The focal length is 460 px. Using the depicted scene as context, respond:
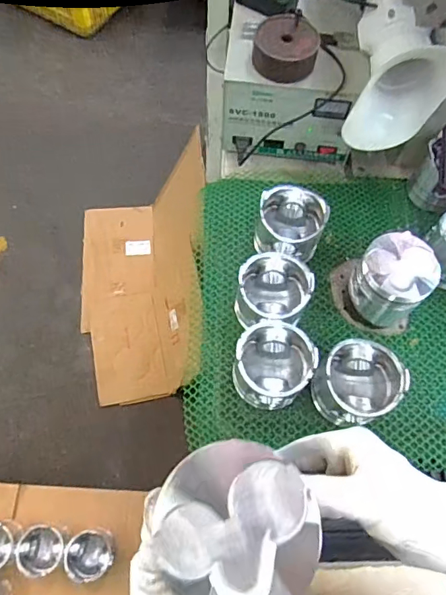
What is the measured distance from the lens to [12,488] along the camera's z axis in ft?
3.426

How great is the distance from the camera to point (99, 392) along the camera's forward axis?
137.9 cm

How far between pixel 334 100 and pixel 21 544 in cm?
101.0

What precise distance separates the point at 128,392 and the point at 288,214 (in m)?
0.910

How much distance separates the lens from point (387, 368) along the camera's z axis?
560 millimetres

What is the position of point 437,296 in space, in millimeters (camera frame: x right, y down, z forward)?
(313, -1, 674)

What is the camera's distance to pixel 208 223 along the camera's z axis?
708 millimetres

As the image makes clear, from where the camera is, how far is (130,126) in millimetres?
1883

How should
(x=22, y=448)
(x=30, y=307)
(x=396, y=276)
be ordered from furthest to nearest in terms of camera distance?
(x=30, y=307) > (x=22, y=448) > (x=396, y=276)

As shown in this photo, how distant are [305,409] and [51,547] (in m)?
0.695

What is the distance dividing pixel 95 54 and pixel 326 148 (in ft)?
5.391

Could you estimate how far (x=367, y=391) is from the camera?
1.905 ft

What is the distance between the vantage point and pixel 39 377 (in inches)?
54.78

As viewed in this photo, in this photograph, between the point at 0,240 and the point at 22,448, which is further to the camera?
the point at 0,240

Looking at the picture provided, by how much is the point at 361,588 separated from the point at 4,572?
2.524 ft

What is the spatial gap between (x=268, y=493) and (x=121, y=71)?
81.28 inches

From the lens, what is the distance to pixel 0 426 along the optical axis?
1.318 m

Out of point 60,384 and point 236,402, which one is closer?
point 236,402

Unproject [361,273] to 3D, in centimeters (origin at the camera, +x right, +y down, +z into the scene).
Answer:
(17.2, -3.0, 57.5)

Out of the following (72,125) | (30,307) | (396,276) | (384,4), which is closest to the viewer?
(396,276)

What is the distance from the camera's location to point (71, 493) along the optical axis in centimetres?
105.7

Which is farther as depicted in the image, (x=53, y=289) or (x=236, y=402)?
(x=53, y=289)

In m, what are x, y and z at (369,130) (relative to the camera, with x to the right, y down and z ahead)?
(0.212, -0.242, 0.670)
